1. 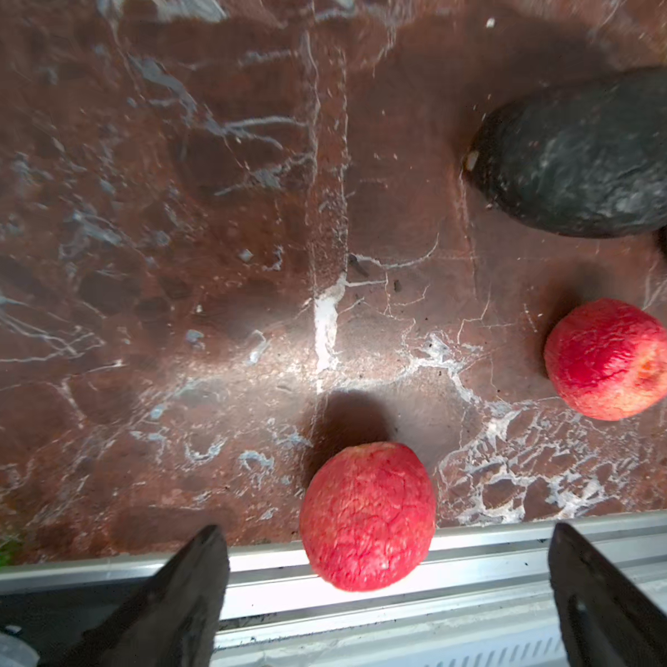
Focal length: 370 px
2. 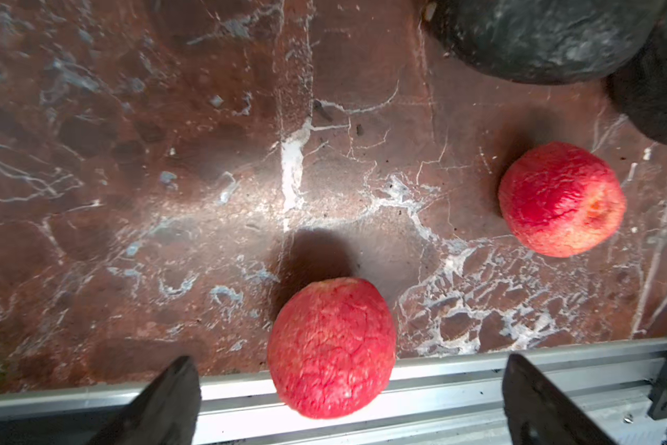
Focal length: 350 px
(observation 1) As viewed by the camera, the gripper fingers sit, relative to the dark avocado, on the left.
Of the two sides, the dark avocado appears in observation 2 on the right.
